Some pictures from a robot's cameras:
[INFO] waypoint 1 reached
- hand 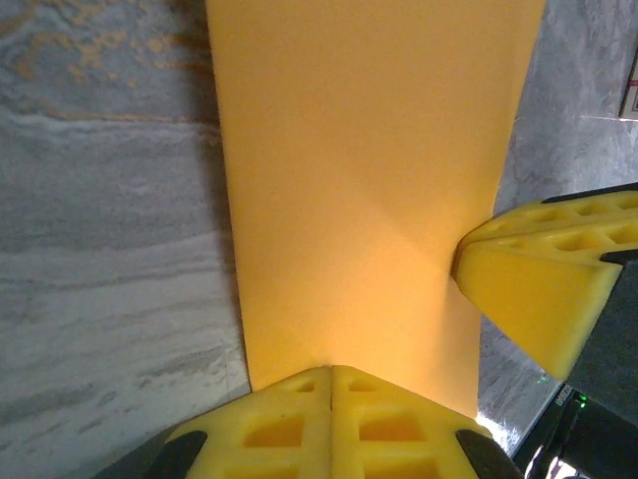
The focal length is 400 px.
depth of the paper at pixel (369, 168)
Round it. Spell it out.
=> eight centimetres
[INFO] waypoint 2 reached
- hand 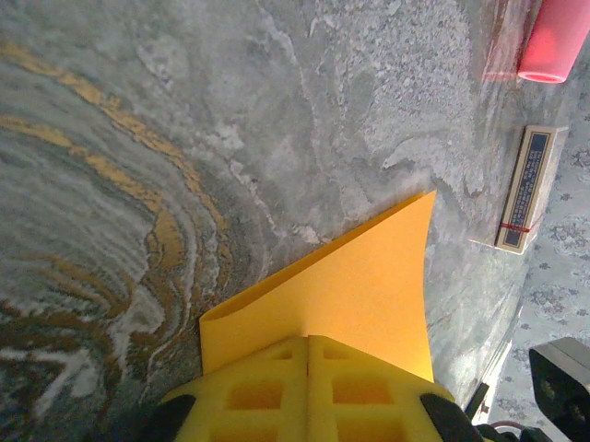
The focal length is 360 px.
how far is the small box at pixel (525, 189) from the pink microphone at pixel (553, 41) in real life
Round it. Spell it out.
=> ten centimetres
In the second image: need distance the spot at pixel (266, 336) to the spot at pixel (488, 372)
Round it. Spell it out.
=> fifty-one centimetres
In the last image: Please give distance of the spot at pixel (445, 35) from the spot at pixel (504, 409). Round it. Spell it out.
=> seventy-six centimetres
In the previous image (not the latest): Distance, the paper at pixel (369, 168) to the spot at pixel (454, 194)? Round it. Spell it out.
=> four centimetres
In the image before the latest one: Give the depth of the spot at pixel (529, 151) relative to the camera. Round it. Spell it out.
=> fourteen centimetres
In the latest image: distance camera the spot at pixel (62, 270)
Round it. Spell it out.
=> five centimetres
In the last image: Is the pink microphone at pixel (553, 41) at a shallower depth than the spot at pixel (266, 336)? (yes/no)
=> no
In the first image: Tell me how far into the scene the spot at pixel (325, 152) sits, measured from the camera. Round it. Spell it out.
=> seven centimetres
